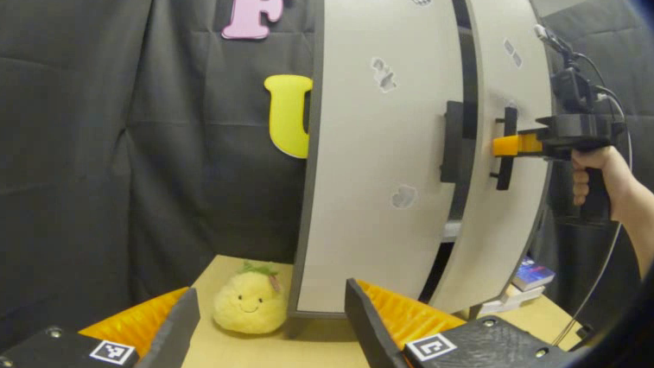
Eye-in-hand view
The camera is separated from the spot at pixel (292, 108) by 92.6 centimetres.
The 3D distance between the spot at pixel (74, 34) and the spot at pixel (292, 108) comes to 80.7 centimetres.
From the viewpoint of this photo, the spot at pixel (427, 259) is 52.6 centimetres away.
In camera coordinates, the spot at pixel (318, 52) has a depth of 40.6 centimetres.
